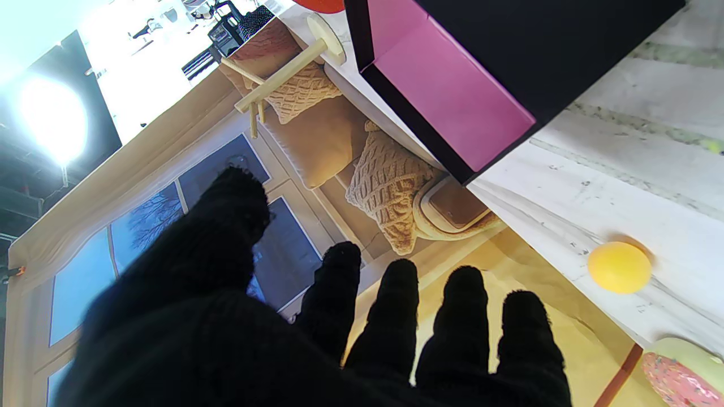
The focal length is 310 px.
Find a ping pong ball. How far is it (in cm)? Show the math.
Location: (619, 264)
Edge pixels: (619, 242), (619, 293)
Apparent span = 293 − 242 = 51 px
Physical span ≈ 4.1 cm
Distance from the camera = focal length × physical span ÷ apparent span = 310 × 4.1 ÷ 51 = 24.9 cm
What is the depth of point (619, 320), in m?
0.349
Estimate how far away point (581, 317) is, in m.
0.443
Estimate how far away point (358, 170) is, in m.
0.664
